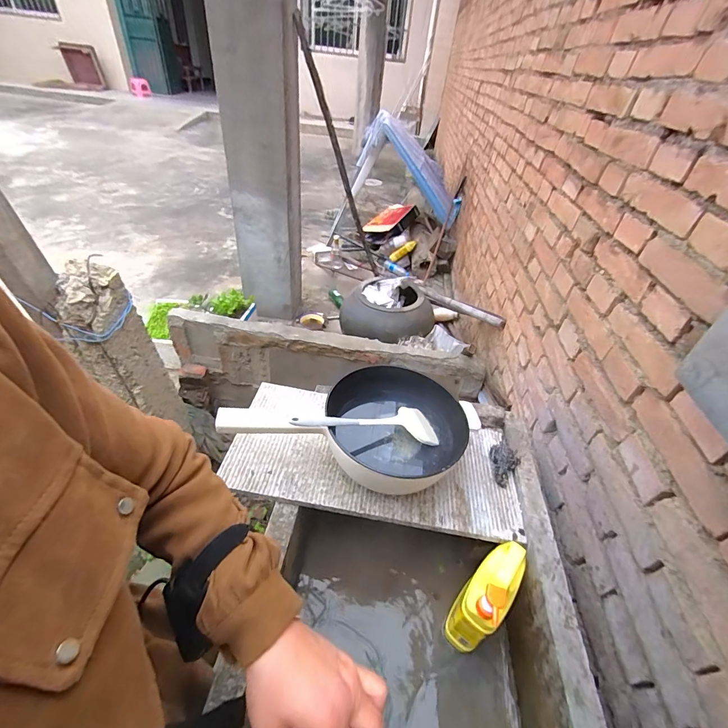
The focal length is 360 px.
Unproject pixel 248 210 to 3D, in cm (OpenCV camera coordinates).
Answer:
(-55.6, -73.3, 172.4)

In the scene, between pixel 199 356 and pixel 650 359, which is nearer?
pixel 650 359

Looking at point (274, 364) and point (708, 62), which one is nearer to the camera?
point (708, 62)

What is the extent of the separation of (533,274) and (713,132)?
1.863ft

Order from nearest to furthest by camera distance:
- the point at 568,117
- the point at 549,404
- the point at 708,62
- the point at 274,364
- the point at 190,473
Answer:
the point at 190,473, the point at 708,62, the point at 549,404, the point at 568,117, the point at 274,364

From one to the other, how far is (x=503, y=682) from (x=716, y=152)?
3.095ft

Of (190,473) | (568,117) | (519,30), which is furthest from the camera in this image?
(519,30)

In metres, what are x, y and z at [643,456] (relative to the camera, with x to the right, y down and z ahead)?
(0.457, 0.152, 0.588)

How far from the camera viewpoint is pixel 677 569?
0.498m

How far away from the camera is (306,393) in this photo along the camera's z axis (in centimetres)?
86.1

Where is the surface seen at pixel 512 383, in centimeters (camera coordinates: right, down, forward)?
(47.7, 6.4, 115.9)

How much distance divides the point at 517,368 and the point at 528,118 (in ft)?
3.192

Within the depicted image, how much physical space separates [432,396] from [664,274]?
0.448 meters

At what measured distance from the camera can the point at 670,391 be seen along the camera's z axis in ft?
1.827

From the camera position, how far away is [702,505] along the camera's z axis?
0.480 m

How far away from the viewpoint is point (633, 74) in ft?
2.459

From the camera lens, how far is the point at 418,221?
8.845 feet

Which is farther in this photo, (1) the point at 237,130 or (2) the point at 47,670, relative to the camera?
(1) the point at 237,130

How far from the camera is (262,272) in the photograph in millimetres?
1925

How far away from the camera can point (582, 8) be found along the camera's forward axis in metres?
1.024

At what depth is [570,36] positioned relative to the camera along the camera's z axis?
3.695 ft

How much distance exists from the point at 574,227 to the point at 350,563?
976 mm

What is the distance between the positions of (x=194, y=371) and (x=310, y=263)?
1.455 m
